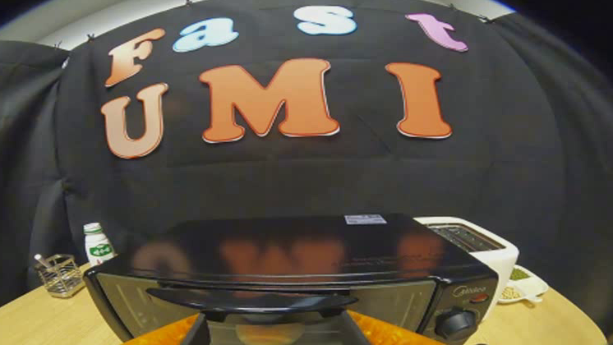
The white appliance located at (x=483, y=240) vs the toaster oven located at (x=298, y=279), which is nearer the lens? The toaster oven.
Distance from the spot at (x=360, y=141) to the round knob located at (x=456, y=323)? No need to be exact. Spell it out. Sixty-one centimetres.
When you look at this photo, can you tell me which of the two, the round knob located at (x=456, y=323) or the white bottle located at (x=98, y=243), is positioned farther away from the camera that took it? The white bottle.
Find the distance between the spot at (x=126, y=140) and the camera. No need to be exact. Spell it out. Seventy-six centimetres.
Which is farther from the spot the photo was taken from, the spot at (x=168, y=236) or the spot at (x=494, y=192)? The spot at (x=494, y=192).
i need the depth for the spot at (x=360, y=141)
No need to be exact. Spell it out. Seventy-one centimetres.
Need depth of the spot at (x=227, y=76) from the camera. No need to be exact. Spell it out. Seventy-one centimetres.
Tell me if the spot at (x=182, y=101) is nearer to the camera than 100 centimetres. Yes.
